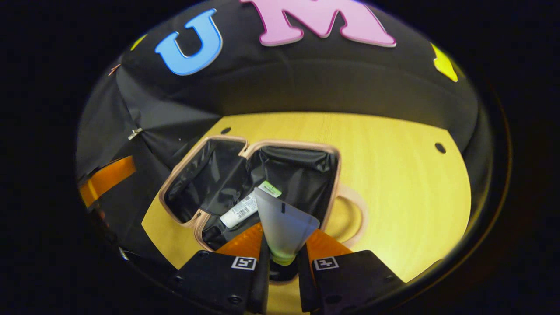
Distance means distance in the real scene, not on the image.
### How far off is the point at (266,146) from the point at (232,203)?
Just about 18.1 cm.

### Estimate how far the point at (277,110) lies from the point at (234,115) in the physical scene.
It's about 23.5 cm.

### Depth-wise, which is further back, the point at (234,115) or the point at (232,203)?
The point at (234,115) sits farther back.

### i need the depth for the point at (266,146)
I'd estimate 36.0 cm.

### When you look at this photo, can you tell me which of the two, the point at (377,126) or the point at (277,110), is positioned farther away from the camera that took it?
The point at (277,110) sits farther back.

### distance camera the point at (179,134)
61.3 cm or so.

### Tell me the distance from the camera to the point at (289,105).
About 49.4 cm.

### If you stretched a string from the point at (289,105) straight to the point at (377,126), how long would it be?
It's about 33.6 cm.

